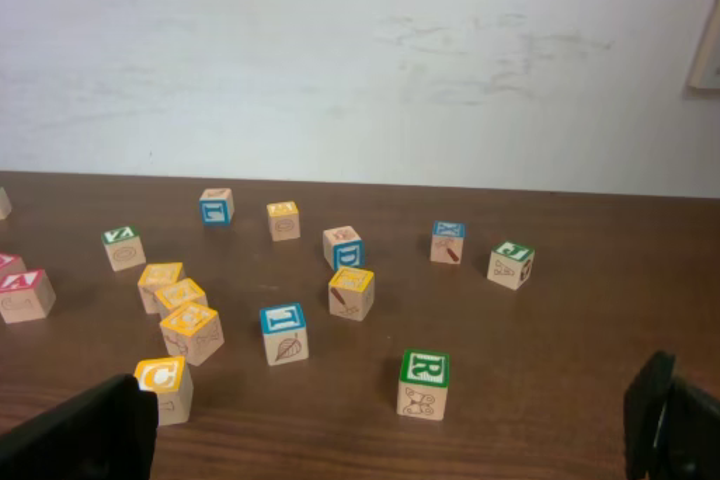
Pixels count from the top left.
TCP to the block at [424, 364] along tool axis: 0.16 meters
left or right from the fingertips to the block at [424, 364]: Right
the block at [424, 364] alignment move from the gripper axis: Right 0.04 meters; down 0.13 meters
